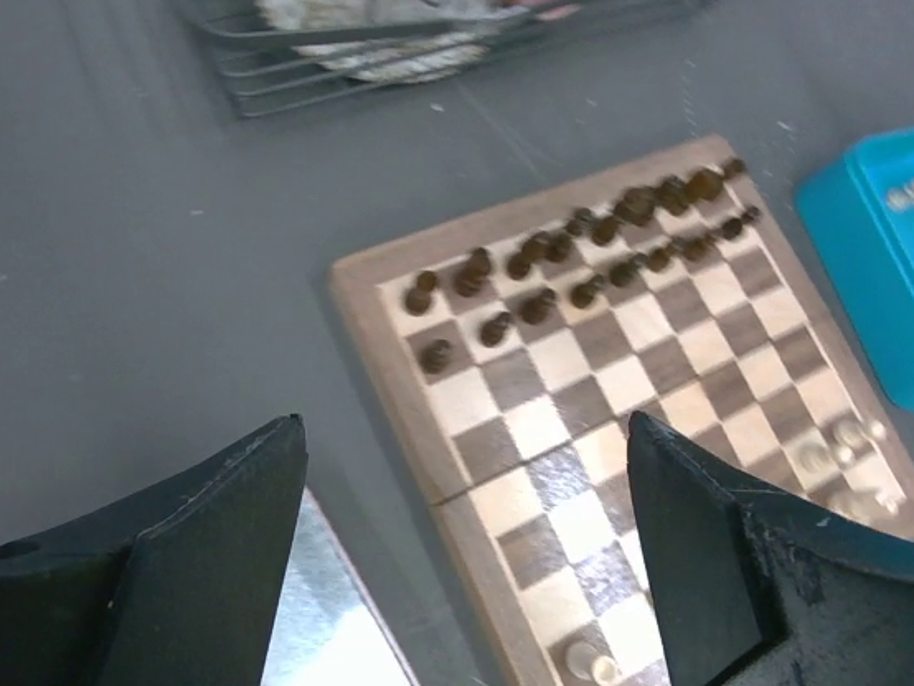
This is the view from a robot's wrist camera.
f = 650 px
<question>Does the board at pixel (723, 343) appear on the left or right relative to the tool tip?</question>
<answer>right</answer>
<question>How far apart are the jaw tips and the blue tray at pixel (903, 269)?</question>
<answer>0.391 m</answer>
